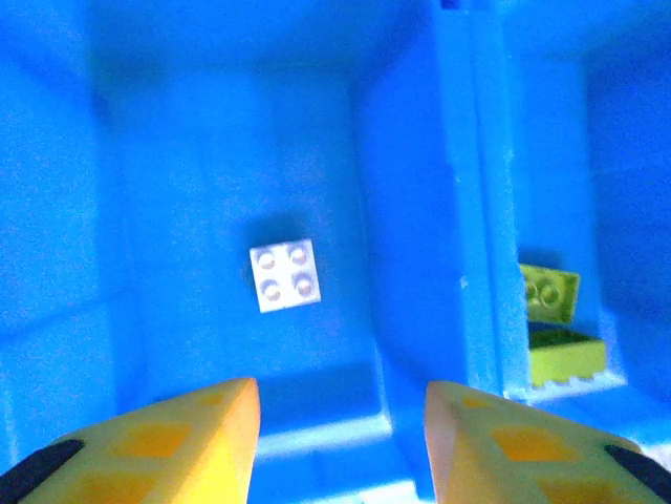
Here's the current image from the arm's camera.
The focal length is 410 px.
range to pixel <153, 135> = 21 cm
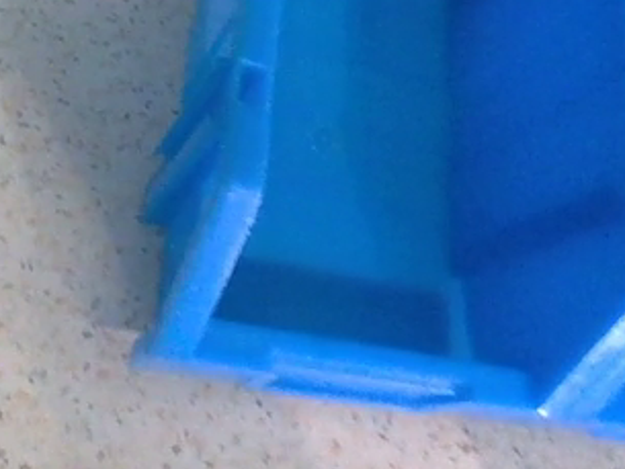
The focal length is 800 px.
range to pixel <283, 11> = 36 cm
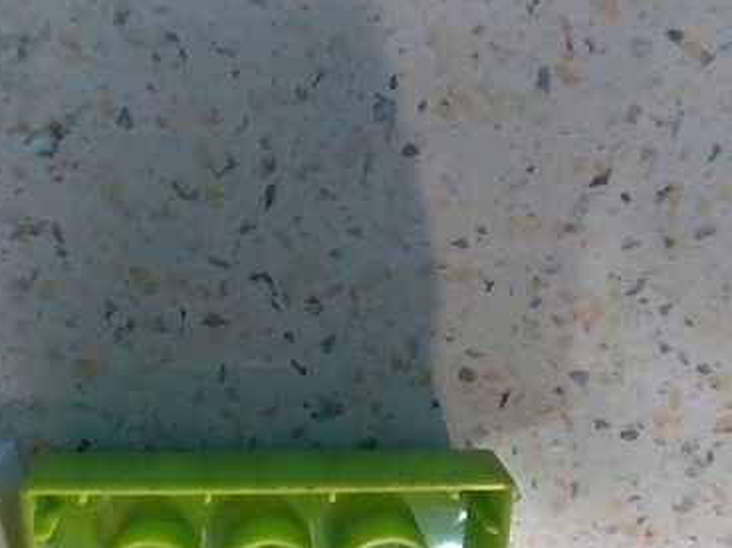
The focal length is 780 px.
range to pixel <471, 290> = 11 cm
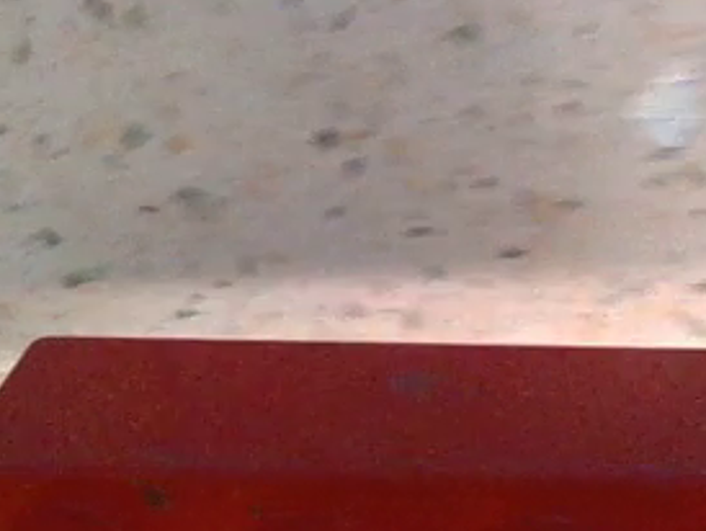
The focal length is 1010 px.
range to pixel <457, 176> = 12 cm
